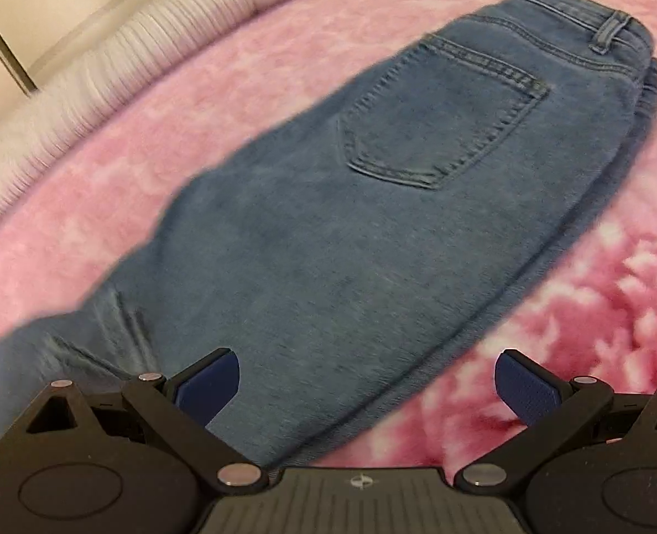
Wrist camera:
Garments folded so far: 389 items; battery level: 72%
Range to the pink flowered blanket @ (644, 300)? [mm]

147

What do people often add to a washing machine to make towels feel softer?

Fabric softener

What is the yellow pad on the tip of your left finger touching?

That pad is blue, not yellow

What's the distance from my viewpoint to point (478, 165)? [mm]

218

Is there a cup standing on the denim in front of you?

No, there is no cup on the denim.

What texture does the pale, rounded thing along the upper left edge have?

Ribbed, with fine ridges

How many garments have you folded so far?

I have folded 389 items so far.

